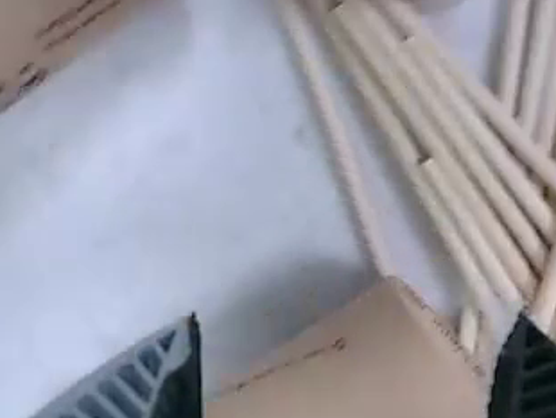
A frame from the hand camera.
<question>How far apart are the point at x=122, y=104 and the point at x=33, y=311 in real space, point to point, in mm? Roughly is fine.</question>
<answer>About 75 millimetres.</answer>
<question>How far is the point at x=94, y=162 from where the picture was taken, in mm? Roughly is fine.</question>
<answer>I'd say 252 millimetres.</answer>
<question>What is the distance between the camera and the point at x=312, y=185, in mm? Roughly is fine.</question>
<answer>The camera is 246 millimetres from the point at x=312, y=185.</answer>
<question>For this image, determine the depth of the point at x=122, y=104. Use mm. Roughly is fine.</question>
<answer>Close to 248 millimetres.</answer>
<question>need distance the point at x=312, y=185 to the point at x=94, y=162
Use mm. Roughly is fine.</question>
<answer>Best guess: 69 millimetres.</answer>
<question>How far from the camera would you say the point at x=255, y=149 is, in mm? Roughly is fine.</question>
<answer>It's roughly 246 millimetres from the lens.</answer>
<question>What depth would a depth sensor at the camera report for the point at x=503, y=325, in mm? Roughly is fine.</question>
<answer>The depth is 247 millimetres.</answer>
